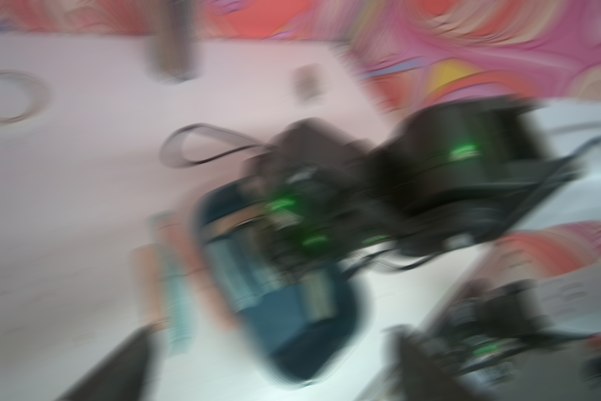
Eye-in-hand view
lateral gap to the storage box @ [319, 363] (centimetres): right by 5.8
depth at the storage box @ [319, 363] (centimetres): 27.0
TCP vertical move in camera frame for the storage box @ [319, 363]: down
